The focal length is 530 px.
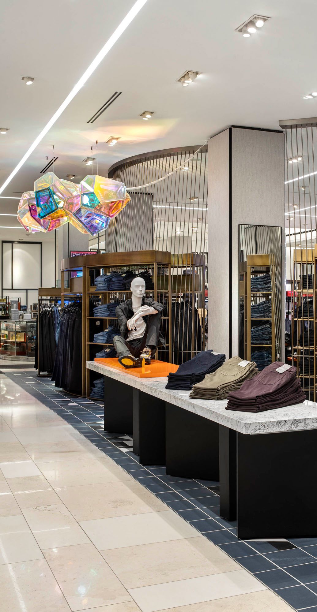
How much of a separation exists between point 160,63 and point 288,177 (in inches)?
178

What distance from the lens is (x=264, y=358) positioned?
695 cm

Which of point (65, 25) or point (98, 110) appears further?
point (98, 110)

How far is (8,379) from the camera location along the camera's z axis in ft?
33.4

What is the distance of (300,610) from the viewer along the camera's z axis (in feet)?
7.73

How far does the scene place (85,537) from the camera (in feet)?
10.3

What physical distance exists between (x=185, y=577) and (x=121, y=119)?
19.0 feet

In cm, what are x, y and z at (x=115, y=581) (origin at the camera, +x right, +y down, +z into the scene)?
(-21, 136, 261)

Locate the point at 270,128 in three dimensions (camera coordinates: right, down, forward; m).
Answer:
(1.51, -2.40, 7.15)

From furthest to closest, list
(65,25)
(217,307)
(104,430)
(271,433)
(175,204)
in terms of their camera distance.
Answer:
(175,204) > (217,307) > (104,430) > (65,25) > (271,433)

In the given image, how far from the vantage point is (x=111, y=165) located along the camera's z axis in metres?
9.46

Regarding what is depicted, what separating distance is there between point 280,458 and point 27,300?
783 inches

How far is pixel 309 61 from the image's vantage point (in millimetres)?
5176

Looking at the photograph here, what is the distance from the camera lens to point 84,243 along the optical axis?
12.5m

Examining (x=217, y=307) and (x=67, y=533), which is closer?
(x=67, y=533)

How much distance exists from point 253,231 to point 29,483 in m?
4.40

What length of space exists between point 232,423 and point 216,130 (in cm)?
532

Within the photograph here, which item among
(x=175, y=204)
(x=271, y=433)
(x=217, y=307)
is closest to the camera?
(x=271, y=433)

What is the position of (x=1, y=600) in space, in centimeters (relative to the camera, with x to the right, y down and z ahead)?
(-72, 136, 245)

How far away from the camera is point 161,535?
10.4ft

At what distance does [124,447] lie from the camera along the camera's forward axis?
5207mm

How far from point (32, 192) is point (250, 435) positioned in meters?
5.79

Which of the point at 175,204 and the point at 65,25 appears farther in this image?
the point at 175,204
